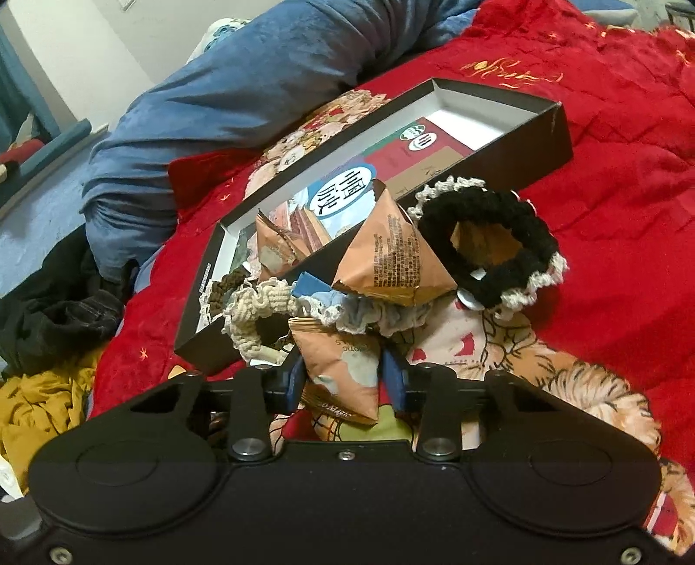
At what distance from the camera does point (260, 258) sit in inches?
9.99

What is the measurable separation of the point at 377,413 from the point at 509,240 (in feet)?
0.309

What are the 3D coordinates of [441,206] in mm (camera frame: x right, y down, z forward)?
(43, -30, 138)

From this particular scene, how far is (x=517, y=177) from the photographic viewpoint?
6.84 inches

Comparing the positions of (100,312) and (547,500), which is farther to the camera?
(100,312)

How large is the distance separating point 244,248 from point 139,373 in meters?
0.192

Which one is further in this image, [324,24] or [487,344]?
[324,24]

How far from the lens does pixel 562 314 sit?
4.57 inches

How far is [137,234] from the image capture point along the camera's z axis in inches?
25.41

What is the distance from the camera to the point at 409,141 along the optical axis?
0.309 m

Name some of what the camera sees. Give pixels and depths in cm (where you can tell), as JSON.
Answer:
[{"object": "box", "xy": [560, 134], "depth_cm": 15.9}, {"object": "yellow garment", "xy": [39, 399]}, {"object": "orange triangular packet", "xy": [342, 370], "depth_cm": 12.3}, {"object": "black scrunchie", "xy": [495, 243], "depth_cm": 13.8}]

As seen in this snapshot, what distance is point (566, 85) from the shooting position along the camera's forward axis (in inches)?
9.04

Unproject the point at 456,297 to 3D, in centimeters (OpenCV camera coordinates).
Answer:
(5.3, 1.2, 14.9)

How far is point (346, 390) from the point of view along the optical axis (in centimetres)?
12.0

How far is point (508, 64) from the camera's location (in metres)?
0.329

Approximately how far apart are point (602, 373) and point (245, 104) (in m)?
0.707

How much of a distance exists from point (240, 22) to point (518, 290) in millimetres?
1143

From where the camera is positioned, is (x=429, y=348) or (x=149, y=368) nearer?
(x=429, y=348)
